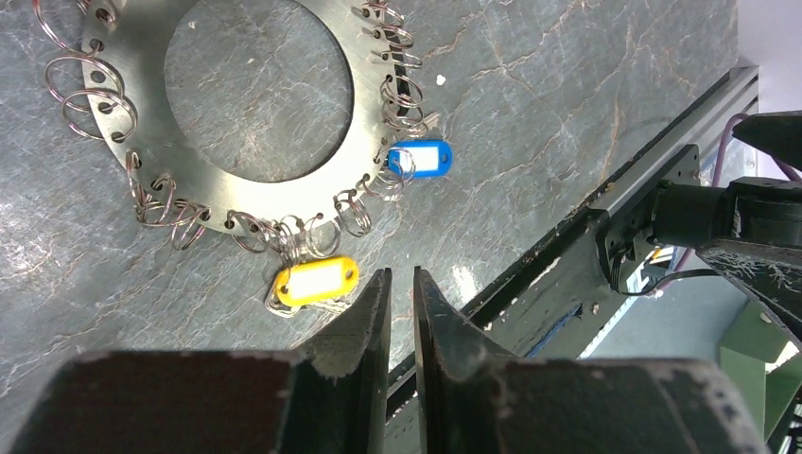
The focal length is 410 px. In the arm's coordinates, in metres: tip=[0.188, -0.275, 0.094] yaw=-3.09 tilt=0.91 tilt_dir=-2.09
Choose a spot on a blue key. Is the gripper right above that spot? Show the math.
Blue key: pixel (429, 151)
Going straight down, the gripper lands at: (311, 243)
Error right in the picture ≈ 0.073 m
Error up in the picture ≈ 0.049 m
Picture right, in the arm's axes = (cos(yaw), sin(yaw)) = (cos(-3.09), sin(-3.09)) = (-0.999, -0.052)
Picture up, in the arm's axes = (-sin(yaw), cos(yaw)) = (0.052, -0.999)
Move = error right * picture right + error up * picture up = 0.073 * (-0.999, -0.052) + 0.049 * (0.052, -0.999) = (-0.070, -0.053) m
Goal = tip + move = (0.188, -0.275) + (-0.070, -0.053) = (0.118, -0.328) m
Length of the move = sqrt((-0.070)^2 + (-0.053)^2) = 0.088 m
Lined up (within 0.02 m)? 0.088 >= 0.02, so no
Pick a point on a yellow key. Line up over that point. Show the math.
Yellow key: pixel (316, 281)
Going straight down, the gripper lands at: (311, 243)
Error right in the picture ≈ 0.000 m
Error up in the picture ≈ -0.020 m
Picture right, in the arm's axes = (cos(yaw), sin(yaw)) = (cos(-3.09), sin(-3.09)) = (-0.999, -0.052)
Picture up, in the arm's axes = (-sin(yaw), cos(yaw)) = (0.052, -0.999)
Move = error right * picture right + error up * picture up = 0.000 * (-0.999, -0.052) + (-0.020) * (0.052, -0.999) = (-0.001, 0.020) m
Goal = tip + move = (0.188, -0.275) + (-0.001, 0.020) = (0.187, -0.255) m
Length of the move = sqrt((-0.001)^2 + 0.020^2) = 0.02002 m
Already lined up (within 0.02 m)? 0.02002 >= 0.02, so no
